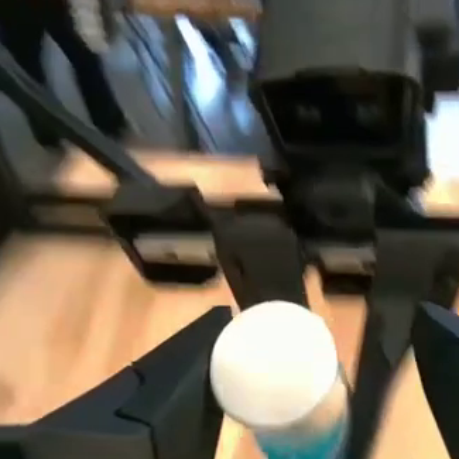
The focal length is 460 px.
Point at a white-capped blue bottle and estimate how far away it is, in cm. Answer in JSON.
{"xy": [277, 374], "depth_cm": 7.9}
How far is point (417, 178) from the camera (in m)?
0.16
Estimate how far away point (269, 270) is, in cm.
13.9
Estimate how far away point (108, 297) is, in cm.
47.1
